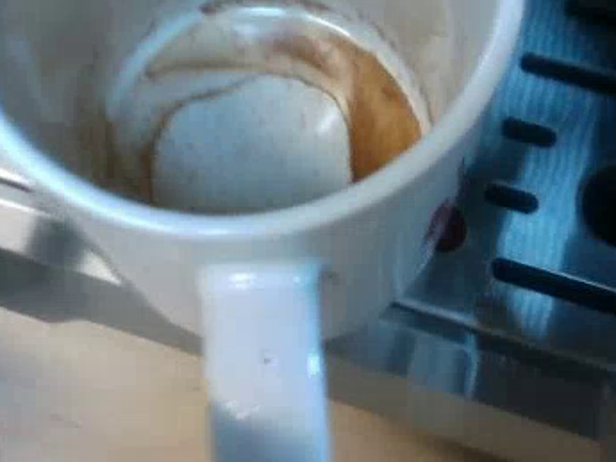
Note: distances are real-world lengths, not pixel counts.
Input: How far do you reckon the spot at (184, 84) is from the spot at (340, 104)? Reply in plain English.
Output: Straight line: 31 millimetres.
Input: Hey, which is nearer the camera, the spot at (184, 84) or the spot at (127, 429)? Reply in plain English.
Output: The spot at (184, 84), by the look of it.
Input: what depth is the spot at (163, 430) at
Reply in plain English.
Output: Close to 282 millimetres.
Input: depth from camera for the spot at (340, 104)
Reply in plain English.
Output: It's roughly 216 millimetres from the lens.
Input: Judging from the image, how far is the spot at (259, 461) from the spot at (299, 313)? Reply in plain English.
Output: About 21 millimetres.
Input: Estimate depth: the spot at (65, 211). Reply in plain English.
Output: 150 millimetres from the camera.
